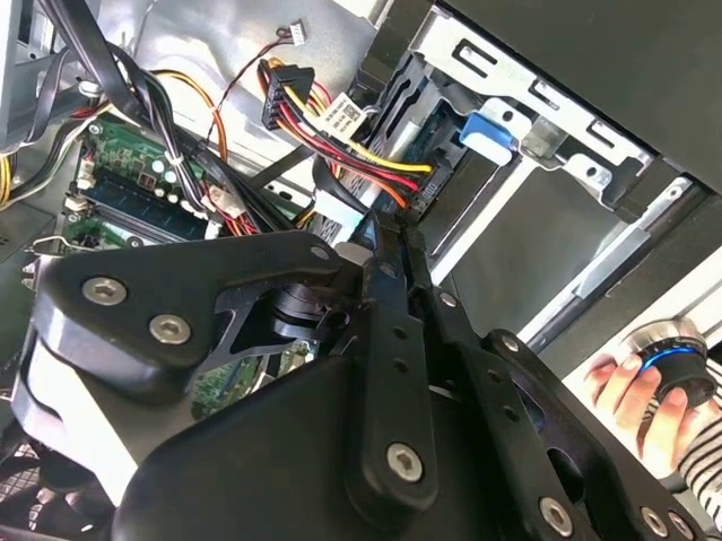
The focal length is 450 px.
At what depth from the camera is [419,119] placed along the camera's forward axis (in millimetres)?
154

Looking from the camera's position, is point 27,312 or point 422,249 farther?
point 27,312

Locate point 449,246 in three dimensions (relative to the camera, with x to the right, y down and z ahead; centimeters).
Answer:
(3.3, -0.9, 17.0)

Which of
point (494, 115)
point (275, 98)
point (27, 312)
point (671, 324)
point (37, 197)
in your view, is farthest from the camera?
point (671, 324)

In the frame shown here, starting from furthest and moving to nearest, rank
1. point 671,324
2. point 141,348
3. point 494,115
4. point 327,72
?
point 671,324 → point 327,72 → point 494,115 → point 141,348

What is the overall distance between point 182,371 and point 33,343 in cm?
2.6

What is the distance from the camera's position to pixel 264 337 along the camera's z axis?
0.105 meters

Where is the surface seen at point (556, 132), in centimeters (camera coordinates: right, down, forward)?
(6.6, -4.7, 15.0)

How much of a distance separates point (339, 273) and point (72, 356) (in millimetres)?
63

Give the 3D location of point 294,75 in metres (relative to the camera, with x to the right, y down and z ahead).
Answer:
(-0.023, -0.068, 0.154)

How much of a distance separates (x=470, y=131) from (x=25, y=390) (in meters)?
0.130

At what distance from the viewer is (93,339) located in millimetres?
64

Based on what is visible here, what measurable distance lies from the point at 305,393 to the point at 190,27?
0.881 ft

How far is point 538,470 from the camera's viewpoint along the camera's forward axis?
73 millimetres

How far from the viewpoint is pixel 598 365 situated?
420 mm

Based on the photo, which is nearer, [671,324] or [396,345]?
[396,345]

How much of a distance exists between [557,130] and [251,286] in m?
0.117

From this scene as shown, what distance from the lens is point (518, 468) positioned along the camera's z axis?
71 millimetres

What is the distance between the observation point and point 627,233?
0.151m

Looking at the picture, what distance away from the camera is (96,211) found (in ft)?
0.993

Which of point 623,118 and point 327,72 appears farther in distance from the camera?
point 327,72

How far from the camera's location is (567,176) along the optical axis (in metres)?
0.220

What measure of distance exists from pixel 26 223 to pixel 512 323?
0.325 metres
